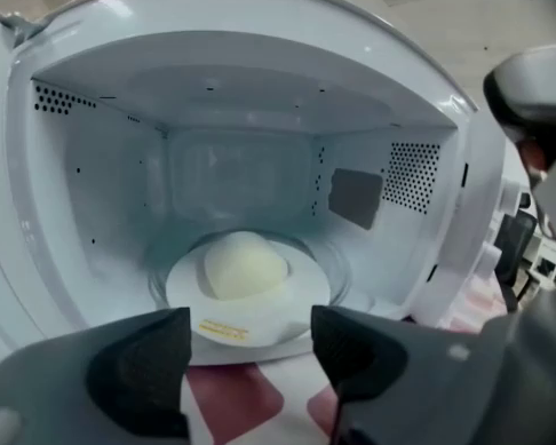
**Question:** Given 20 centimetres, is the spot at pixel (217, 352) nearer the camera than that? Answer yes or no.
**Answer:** Yes

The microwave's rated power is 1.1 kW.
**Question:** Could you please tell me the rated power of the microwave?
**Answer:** 1.1 kW.

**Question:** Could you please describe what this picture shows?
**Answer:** A gripper is in front of an open white microwave that has a pale, rounded item on a white plate inside, with a red and white checked surface below.

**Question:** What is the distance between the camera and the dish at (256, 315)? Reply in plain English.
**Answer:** The range from the camera to the dish at (256, 315) is 12.9 centimetres.

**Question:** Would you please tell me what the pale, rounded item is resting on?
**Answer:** It is resting on the white plate.

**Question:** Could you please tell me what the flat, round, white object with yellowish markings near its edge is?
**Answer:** A plate.

